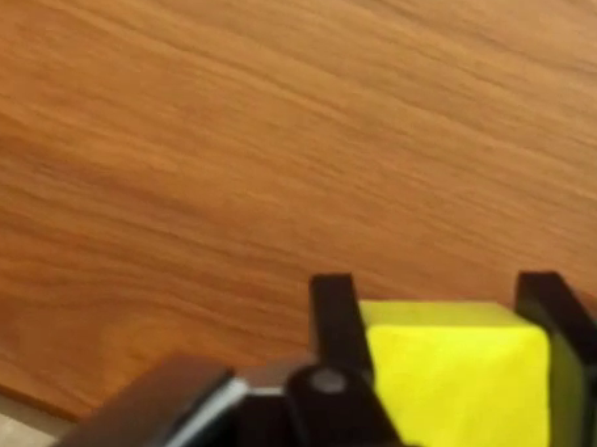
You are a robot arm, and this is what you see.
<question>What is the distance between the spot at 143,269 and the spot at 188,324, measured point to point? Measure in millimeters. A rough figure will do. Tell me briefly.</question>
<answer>The distance is about 29 mm.</answer>
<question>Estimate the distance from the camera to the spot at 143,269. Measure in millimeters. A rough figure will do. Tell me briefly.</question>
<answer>About 392 mm from the camera.</answer>
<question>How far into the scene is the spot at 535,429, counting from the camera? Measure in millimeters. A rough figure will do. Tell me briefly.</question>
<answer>Maybe 155 mm.</answer>
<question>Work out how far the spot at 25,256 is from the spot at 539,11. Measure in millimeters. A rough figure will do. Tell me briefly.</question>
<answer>Looks like 228 mm.</answer>
